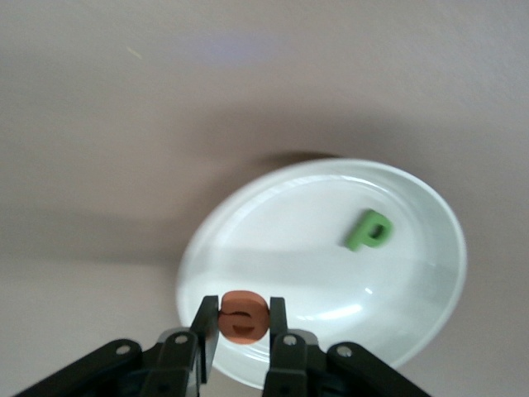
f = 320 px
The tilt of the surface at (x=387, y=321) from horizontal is 23 degrees.
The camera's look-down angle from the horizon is 66 degrees.
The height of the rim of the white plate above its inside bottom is 21 millimetres.
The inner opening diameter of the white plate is 185 millimetres.
